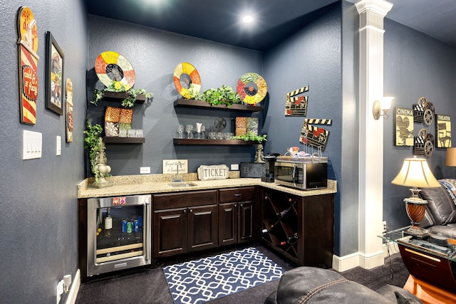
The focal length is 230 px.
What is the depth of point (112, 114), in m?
2.938
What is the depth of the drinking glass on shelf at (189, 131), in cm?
334.6
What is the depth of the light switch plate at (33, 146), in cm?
112.0
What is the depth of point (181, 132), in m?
3.344
